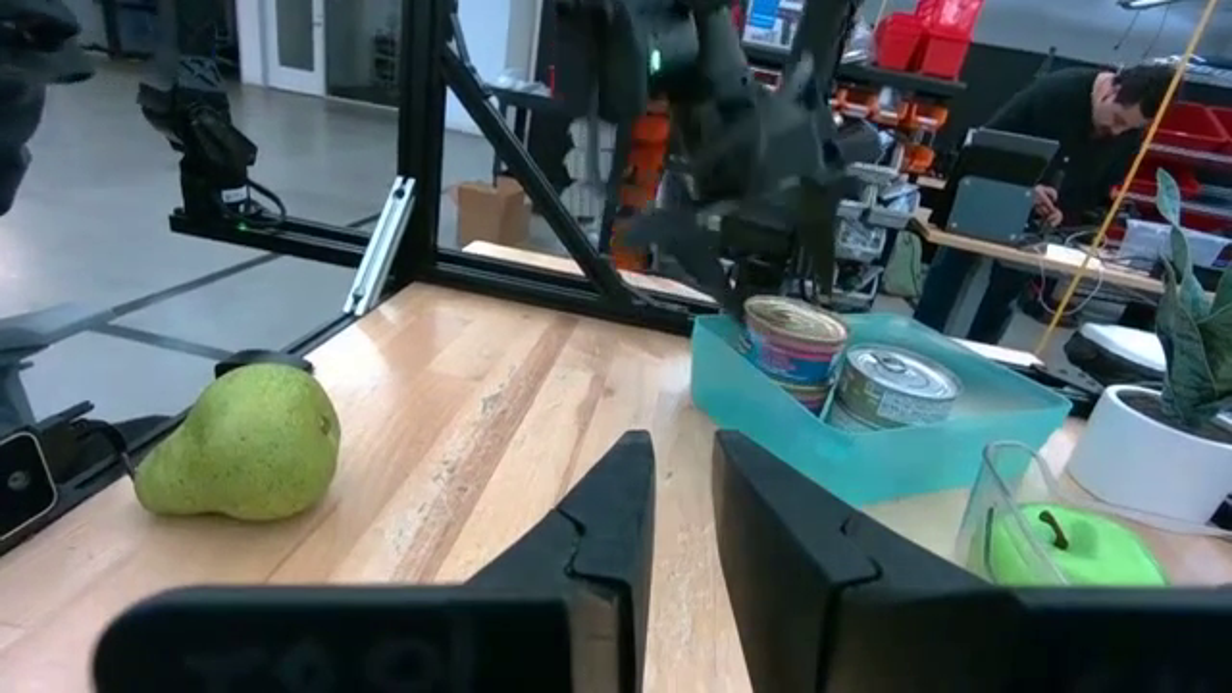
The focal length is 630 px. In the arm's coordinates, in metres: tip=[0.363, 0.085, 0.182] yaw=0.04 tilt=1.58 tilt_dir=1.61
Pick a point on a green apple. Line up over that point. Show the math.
Green apple: at (1092, 547)
Going straight down, the gripper lands: below the image
Offset right in the image ≈ 0.213 m
Offset up in the image ≈ 0.131 m
Image right, in the arm's axes = (cos(yaw), sin(yaw)) = (cos(0.04), sin(0.04)) = (0.999, 0.040)
Image up, in the arm's axes = (-sin(yaw), cos(yaw)) = (-0.040, 0.999)
Move = offset right * image right + offset up * image up = 0.213 * (0.999, 0.040) + 0.131 * (-0.040, 0.999) = (0.208, 0.139) m
New position = tip + move = (0.363, 0.085) + (0.208, 0.139) = (0.571, 0.224) m
Length of the move = sqrt(0.208^2 + 0.139^2) = 0.250 m
Already lined up (within 0.02 m)? 0.250 >= 0.02, so no
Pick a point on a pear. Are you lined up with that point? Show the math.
Pear: at (241, 464)
Going straight down, the gripper lands: below the image
Offset right in the image ≈ -0.173 m
Offset up in the image ≈ 0.159 m
Image right, in the arm's axes = (cos(yaw), sin(yaw)) = (cos(0.04), sin(0.04)) = (0.999, 0.040)
Image up, in the arm's axes = (-sin(yaw), cos(yaw)) = (-0.040, 0.999)
Move = offset right * image right + offset up * image up = -0.173 * (0.999, 0.040) + 0.159 * (-0.040, 0.999) = (-0.179, 0.152) m
New position = tip + move = (0.363, 0.085) + (-0.179, 0.152) = (0.184, 0.237) m
Length of the move = sqrt((-0.179)^2 + 0.152^2) = 0.235 m
Lined up (within 0.02 m)? 0.235 >= 0.02, so no
